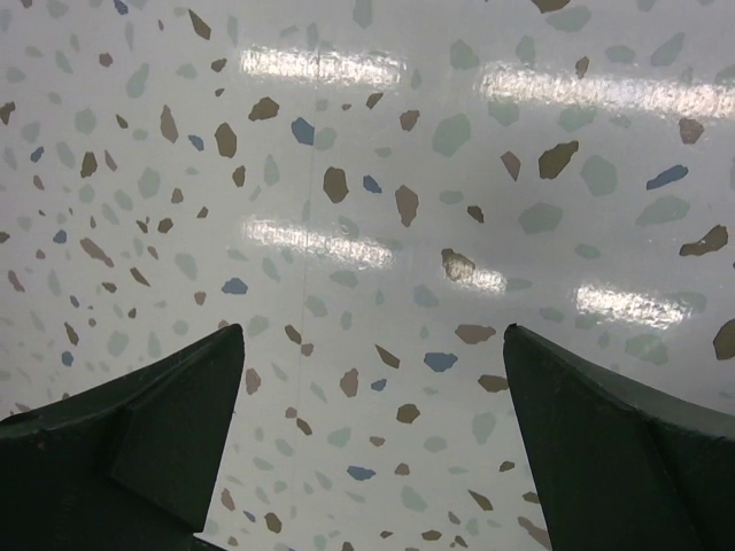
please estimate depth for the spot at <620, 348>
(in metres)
0.219 m
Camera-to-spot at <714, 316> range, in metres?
0.202 m
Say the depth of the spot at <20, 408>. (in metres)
0.403 m
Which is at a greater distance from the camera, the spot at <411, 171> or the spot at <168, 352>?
The spot at <168, 352>
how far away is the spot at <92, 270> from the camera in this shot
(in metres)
0.321 m
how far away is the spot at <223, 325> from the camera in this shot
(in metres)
0.296 m
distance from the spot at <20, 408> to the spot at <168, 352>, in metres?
0.202 m
